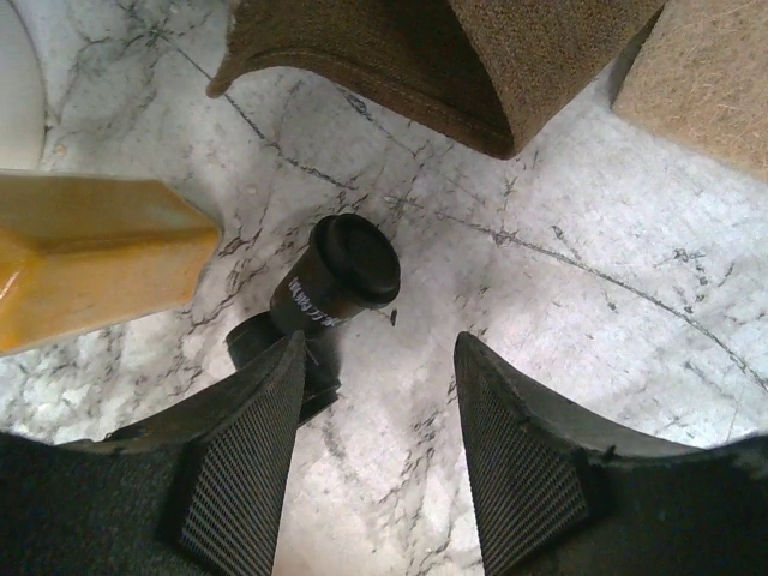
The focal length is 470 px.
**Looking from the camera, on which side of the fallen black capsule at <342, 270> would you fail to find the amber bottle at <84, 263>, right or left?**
right

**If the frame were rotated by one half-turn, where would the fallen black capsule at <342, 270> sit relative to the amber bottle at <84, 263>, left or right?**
left

